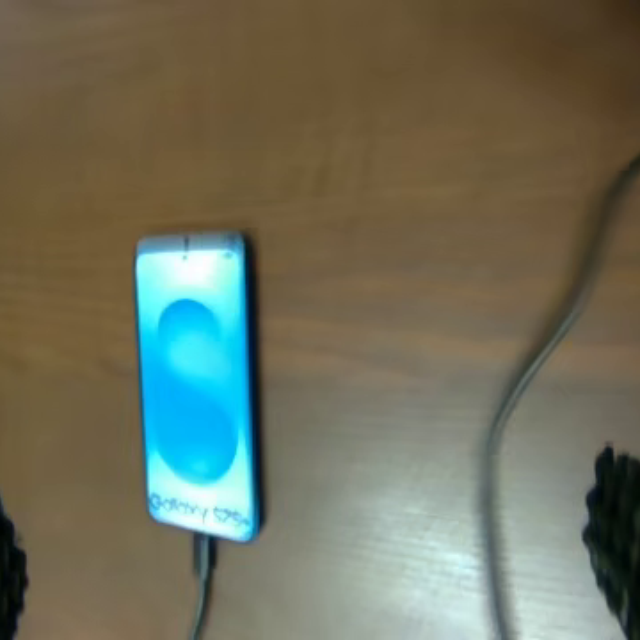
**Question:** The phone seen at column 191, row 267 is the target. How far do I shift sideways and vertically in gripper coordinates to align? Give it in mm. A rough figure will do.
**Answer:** 50 mm left and 32 mm down

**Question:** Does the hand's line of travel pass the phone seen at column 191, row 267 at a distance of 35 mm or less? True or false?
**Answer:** false

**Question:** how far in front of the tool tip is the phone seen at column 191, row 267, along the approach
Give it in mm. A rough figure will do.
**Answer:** 218 mm

